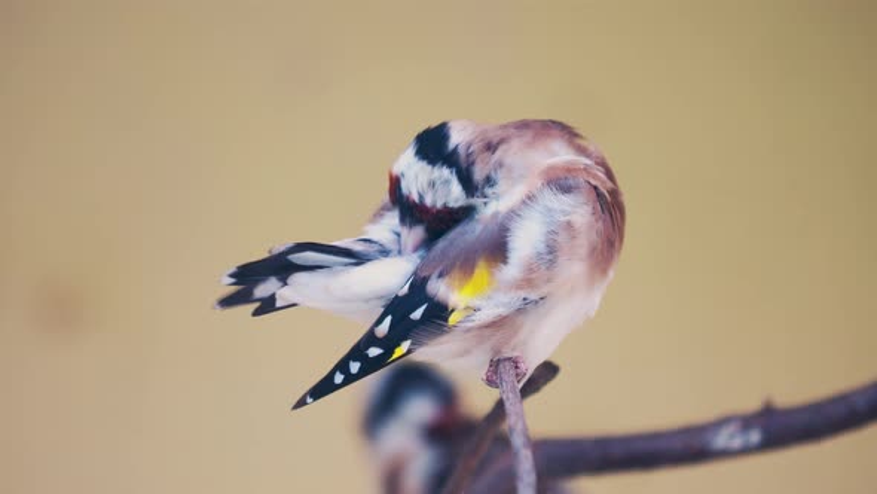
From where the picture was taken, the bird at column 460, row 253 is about 12.2in away.
